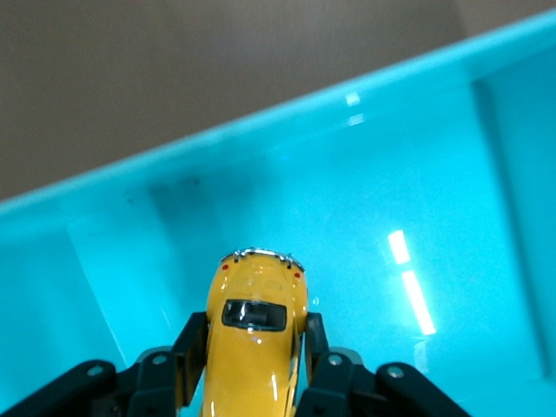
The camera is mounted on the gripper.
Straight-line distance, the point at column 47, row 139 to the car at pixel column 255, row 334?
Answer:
7.7in
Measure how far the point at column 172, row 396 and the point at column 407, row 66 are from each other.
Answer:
8.3in
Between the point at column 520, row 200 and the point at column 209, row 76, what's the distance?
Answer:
8.6in
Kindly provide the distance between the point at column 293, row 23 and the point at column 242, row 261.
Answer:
5.9in
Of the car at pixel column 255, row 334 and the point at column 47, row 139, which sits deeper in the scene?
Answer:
the point at column 47, row 139
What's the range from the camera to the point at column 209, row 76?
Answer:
8.4in
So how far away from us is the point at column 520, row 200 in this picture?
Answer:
8.6in
